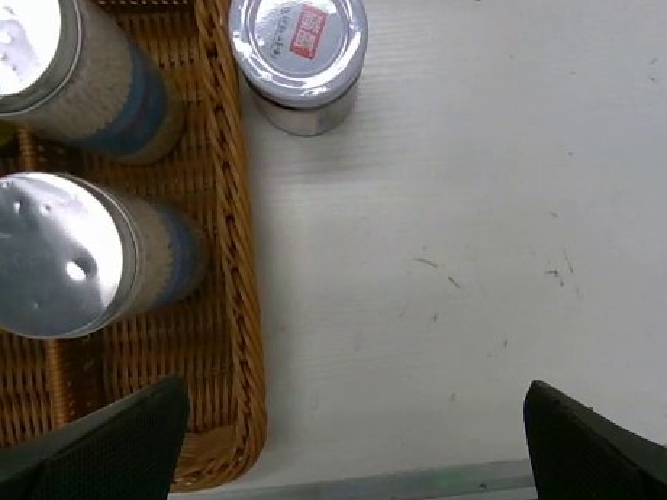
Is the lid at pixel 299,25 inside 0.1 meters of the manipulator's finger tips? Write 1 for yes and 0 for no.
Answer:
0
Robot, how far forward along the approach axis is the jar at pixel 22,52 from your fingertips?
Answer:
About 0.104 meters.
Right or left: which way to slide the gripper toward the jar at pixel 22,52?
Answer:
Left, no doubt.
